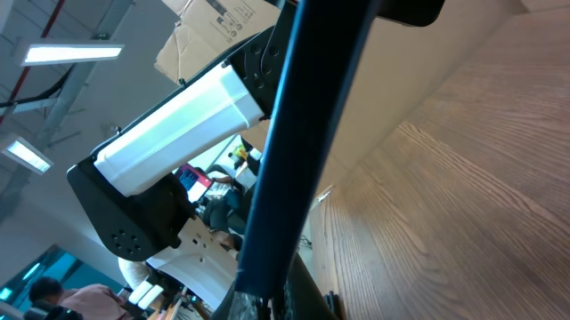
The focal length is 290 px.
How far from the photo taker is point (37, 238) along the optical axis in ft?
12.194

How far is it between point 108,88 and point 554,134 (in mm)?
3970

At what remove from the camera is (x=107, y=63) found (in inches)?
131.39

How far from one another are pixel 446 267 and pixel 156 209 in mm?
419

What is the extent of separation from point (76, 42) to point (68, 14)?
0.653 metres

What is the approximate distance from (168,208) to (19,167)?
13.748 feet

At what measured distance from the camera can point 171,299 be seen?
1575 millimetres

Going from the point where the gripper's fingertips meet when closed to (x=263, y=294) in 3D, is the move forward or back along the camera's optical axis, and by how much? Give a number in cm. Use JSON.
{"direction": "back", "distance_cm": 3.2}

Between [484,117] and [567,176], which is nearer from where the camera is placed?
[567,176]

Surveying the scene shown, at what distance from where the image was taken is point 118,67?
11.027 feet

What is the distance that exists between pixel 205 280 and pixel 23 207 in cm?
459.4

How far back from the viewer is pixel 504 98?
0.563 meters

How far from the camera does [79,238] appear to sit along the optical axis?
3.785 m

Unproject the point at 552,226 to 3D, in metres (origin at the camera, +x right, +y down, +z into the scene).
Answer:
(0.333, 0.084, 0.352)

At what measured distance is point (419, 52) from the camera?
2.597 feet

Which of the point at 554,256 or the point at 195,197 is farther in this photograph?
the point at 195,197

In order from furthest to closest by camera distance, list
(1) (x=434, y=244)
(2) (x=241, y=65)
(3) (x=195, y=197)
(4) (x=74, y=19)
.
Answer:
(4) (x=74, y=19)
(3) (x=195, y=197)
(1) (x=434, y=244)
(2) (x=241, y=65)

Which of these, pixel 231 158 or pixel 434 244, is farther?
pixel 231 158

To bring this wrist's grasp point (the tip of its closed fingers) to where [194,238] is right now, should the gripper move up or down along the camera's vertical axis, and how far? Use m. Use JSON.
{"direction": "down", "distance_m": 0.065}

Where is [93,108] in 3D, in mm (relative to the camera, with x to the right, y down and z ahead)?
(-2293, -603, 3459)

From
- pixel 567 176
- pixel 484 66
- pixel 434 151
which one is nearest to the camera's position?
pixel 567 176

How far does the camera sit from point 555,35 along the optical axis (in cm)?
56.2

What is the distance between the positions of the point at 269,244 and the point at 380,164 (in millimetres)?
776

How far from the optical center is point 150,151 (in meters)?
0.282

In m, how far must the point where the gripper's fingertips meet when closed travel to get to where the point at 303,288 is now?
0.030

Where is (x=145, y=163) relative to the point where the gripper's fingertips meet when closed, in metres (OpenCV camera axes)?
(-0.137, -0.030, 0.193)

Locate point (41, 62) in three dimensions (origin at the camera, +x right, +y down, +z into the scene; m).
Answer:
(-1.916, -0.764, 2.267)
